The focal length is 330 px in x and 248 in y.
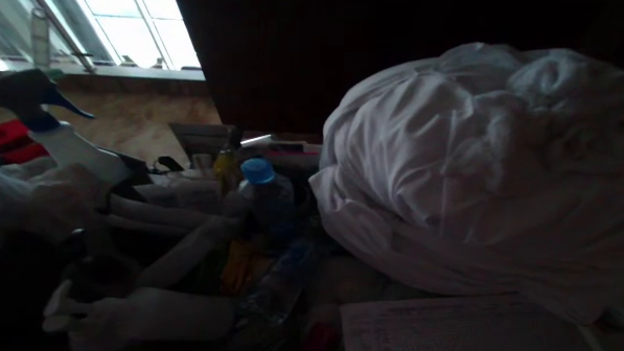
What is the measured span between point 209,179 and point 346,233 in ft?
0.744

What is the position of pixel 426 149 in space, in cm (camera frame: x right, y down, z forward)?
(9.8, -2.8, 29.1)

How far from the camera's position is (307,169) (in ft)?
1.910

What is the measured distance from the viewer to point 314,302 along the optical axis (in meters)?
0.415

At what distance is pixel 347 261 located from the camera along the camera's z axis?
0.450 metres

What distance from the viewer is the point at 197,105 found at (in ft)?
10.688

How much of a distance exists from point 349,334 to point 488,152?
0.962 feet

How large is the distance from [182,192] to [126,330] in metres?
0.236

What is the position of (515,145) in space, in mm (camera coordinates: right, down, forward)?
(162, -31, 266)

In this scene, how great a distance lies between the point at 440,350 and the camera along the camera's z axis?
0.311 m

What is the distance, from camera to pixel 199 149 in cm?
56.1

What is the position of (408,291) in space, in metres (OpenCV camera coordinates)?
(0.133, 0.210, 0.412)

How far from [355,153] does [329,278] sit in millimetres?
227

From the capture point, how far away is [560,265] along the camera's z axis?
12.12 inches

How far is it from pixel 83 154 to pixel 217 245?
23.0cm

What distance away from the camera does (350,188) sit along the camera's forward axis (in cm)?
41.5

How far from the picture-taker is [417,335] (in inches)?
13.05
